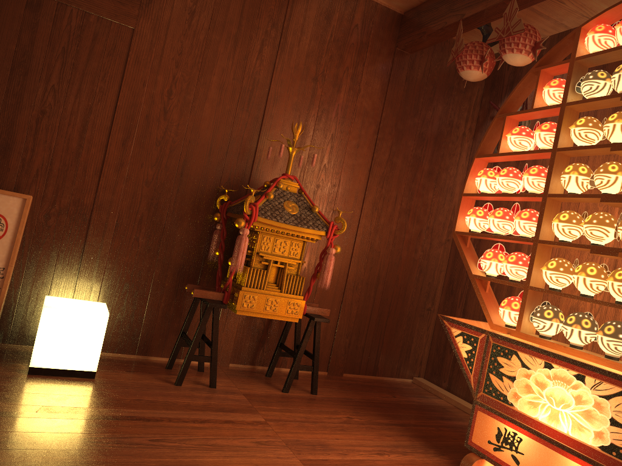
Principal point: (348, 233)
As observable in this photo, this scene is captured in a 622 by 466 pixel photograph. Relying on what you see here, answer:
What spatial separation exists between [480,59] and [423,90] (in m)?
1.06

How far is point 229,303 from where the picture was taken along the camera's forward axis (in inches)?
114

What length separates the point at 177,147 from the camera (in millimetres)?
3078

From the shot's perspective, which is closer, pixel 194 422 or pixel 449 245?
pixel 194 422

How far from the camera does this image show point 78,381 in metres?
2.47

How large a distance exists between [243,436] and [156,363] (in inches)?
40.3

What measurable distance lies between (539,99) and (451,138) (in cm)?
126

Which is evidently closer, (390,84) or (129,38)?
(129,38)

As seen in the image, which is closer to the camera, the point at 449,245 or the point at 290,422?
the point at 290,422

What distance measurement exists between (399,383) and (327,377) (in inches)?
22.4

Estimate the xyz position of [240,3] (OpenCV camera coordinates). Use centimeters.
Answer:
(-64, -136, 319)

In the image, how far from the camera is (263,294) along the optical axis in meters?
2.86

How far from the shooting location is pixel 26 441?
1799 mm

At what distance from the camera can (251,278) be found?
2.84 m

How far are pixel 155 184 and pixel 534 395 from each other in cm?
224

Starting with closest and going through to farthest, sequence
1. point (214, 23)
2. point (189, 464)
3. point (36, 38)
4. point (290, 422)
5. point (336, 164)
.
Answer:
1. point (189, 464)
2. point (290, 422)
3. point (36, 38)
4. point (214, 23)
5. point (336, 164)

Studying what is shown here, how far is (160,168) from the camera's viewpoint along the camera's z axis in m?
3.04

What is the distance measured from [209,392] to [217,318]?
0.37m

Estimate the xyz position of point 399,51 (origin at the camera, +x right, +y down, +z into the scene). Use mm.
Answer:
(350, -1254, 3702)

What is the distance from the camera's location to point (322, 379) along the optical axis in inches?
136

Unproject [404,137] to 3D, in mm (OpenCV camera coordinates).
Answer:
(392, -673, 3780)

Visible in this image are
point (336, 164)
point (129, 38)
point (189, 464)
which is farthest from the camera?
point (336, 164)

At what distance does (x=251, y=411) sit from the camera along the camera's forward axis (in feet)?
8.42
